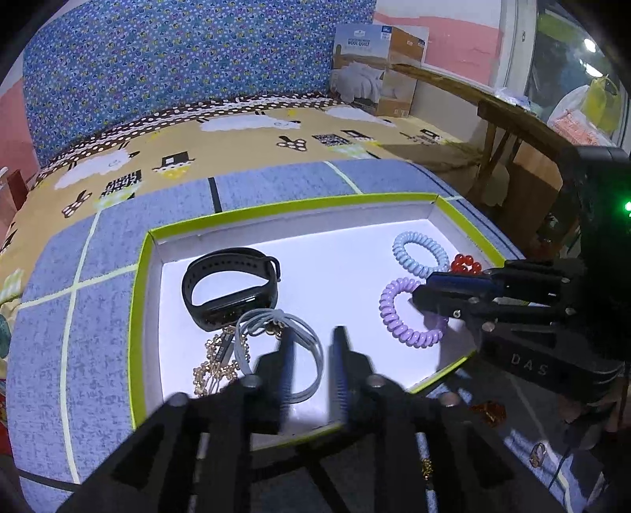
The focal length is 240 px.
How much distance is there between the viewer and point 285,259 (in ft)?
0.601

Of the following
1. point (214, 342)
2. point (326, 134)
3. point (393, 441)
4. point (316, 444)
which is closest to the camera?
point (393, 441)

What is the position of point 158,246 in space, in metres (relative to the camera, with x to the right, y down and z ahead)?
(-0.116, -0.019, 0.157)

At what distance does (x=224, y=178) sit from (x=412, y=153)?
1.882 ft

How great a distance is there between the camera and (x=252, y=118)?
747 millimetres

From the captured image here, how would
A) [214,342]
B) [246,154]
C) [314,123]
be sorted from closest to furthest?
[214,342] → [246,154] → [314,123]

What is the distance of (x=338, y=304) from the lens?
6.35 inches

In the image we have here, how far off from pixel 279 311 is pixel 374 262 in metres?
0.093

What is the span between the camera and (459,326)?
156 millimetres

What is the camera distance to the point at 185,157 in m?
0.475

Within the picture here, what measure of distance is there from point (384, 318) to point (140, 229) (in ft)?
0.762

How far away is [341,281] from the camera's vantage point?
0.573 feet

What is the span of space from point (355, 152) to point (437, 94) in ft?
3.033

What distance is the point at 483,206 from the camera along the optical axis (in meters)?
0.819

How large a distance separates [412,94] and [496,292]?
138.1 centimetres

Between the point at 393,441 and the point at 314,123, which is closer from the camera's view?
the point at 393,441

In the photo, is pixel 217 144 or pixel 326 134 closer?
pixel 217 144

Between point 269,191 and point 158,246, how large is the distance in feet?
0.434

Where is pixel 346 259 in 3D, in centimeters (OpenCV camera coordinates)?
(2.7, -0.9, 19.0)

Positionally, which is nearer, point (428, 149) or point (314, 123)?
point (428, 149)

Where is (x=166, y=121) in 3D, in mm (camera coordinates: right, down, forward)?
(-594, -610, 720)

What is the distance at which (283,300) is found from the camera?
159 millimetres

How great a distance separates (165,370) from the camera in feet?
0.380
